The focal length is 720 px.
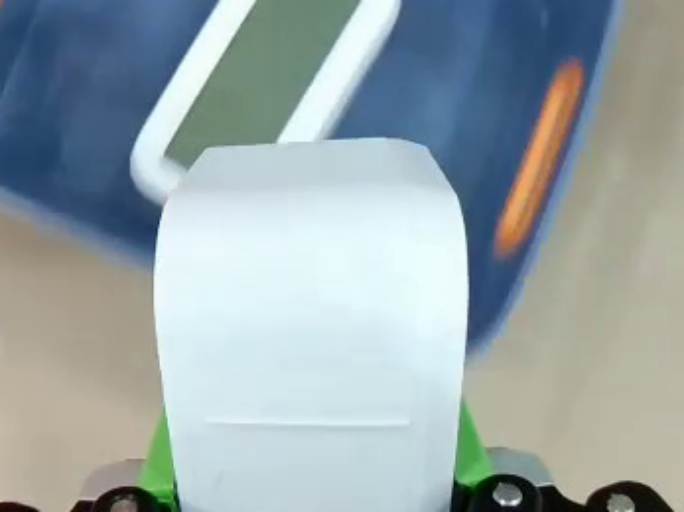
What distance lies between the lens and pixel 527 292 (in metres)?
0.360

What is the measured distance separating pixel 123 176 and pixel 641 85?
27.8cm

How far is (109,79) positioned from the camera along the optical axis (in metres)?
0.351

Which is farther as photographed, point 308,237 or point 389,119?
point 389,119

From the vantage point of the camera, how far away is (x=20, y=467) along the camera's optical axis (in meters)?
0.370

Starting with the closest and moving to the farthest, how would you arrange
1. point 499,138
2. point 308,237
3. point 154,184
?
point 308,237, point 154,184, point 499,138

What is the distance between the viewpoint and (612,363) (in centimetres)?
36.1

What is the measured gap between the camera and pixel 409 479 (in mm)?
116

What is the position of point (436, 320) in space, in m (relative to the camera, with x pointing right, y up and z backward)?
(0.014, -0.010, -0.108)

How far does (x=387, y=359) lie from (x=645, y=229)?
0.293 metres

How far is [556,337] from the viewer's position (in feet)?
1.183

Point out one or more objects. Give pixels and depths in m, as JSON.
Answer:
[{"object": "held clock", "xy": [306, 390], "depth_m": 0.111}]

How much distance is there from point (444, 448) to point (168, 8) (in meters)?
0.303

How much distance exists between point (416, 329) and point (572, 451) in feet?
0.967

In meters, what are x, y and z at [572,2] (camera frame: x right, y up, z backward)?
(0.108, 0.116, -0.305)

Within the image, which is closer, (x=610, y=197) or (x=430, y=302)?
(x=430, y=302)

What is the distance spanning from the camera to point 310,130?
0.988ft

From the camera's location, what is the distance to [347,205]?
0.351ft
